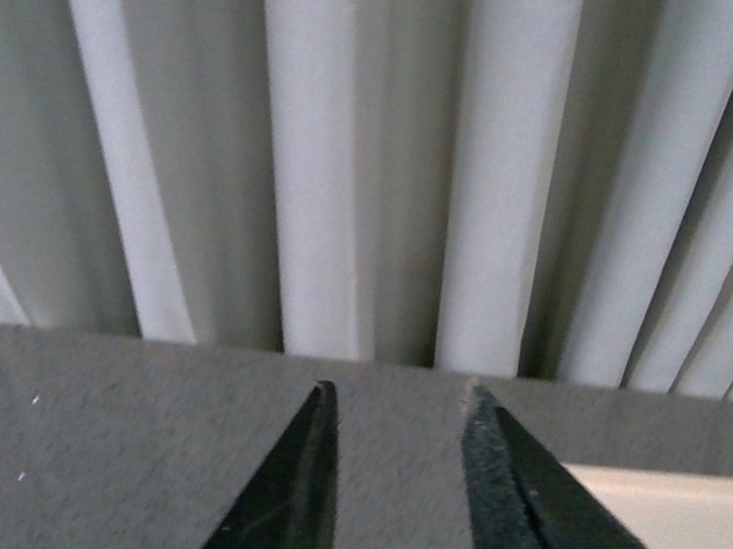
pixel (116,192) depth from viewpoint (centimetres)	45
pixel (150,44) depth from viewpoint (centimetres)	41
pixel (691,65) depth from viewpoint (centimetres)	38
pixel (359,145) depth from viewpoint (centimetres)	44
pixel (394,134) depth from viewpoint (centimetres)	45
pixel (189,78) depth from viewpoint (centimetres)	44
